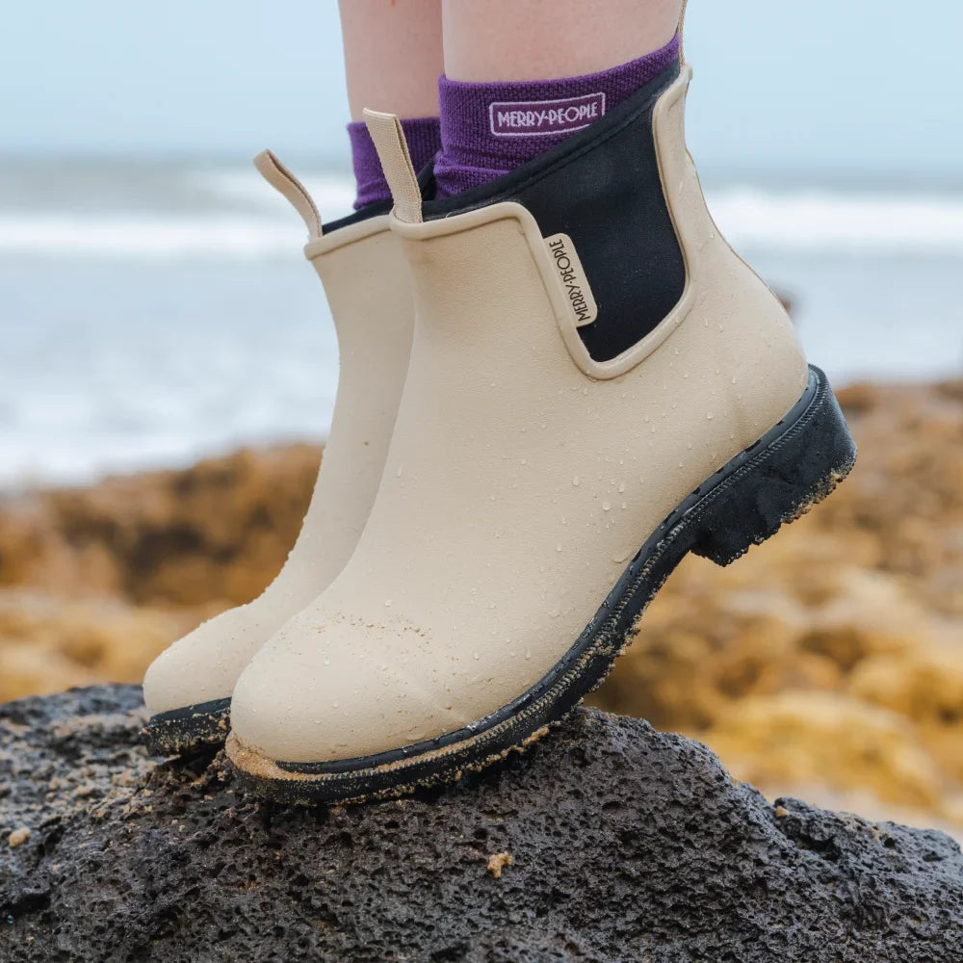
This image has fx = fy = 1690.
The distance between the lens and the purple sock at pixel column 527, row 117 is 62 cm.
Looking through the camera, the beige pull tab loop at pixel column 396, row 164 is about 62 cm away.
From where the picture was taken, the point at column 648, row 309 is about 66 cm away.
